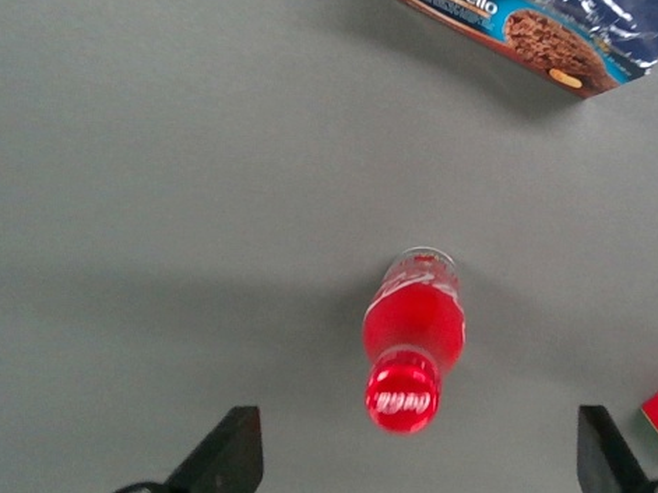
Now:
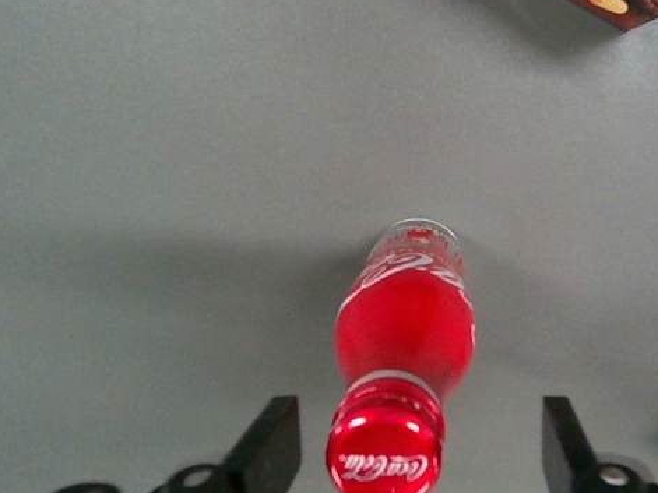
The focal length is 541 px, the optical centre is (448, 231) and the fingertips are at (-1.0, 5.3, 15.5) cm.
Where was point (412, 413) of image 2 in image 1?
[420, 368]
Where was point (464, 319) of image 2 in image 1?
[457, 319]
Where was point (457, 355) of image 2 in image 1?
[451, 345]
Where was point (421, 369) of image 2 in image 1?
[424, 348]
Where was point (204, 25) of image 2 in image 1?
[250, 96]
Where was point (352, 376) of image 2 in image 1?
[377, 353]
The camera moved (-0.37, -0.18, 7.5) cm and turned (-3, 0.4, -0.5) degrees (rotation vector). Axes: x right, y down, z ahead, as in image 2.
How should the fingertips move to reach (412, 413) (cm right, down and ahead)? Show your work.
Same point in image 1: (420, 368)
Lens distortion: small
Without the rotation = (420, 368) rotated by (3, -0.4, 0.5) degrees = (416, 338)
Shift in y = 338 − 413 = -75 px
Pixels from centre = 338 − 231 = 107 px
Depth = (focal length × move down − pixels from centre × move ahead) / shift = (541 × (-0.18) − 107 × 7.5) / (-75) = (-97.38 − 802.5) / (-75) = -899.88 / (-75) = 12.0 cm
Right of the camera = (x − centre x) × depth / focal length = (412 − 448) × 12.0 / 541 = -0.8 cm
Down from the camera = (y − centre y) × depth / focal length = (413 − 231) × 12.0 / 541 = 4.0 cm
Offset = (right, down, depth) − fingertips = (-0.8, 4.0, 12.0) − (-1.0, 5.3, 15.5) = (0.2, -1.3, -3.5) cm
Between the fingers? maybe
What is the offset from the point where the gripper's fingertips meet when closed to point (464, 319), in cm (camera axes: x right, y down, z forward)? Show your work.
Same point in image 1: (457, 319)
Lens distortion: small
Without the rotation = (457, 319) rotated by (3, -0.4, 0.5) degrees = (453, 290)
Shift in y = 290 − 319 = -29 px
Pixels from centre = 290 − 231 = 59 px
Depth = (focal length × move down − pixels from centre × move ahead) / shift = (541 × (-0.18) − 59 × 7.5) / (-29) = (-97.38 − 442.5) / (-29) = -539.88 / (-29) = 18.6 cm
Right of the camera = (x − centre x) × depth / focal length = (464 − 448) × 18.6 / 541 = 0.6 cm
Down from the camera = (y − centre y) × depth / focal length = (319 − 231) × 18.6 / 541 = 3.0 cm
Offset = (right, down, depth) − fingertips = (0.6, 3.0, 18.6) − (-1.0, 5.3, 15.5) = (1.6, -2.3, 3.1) cm
Between the fingers? no
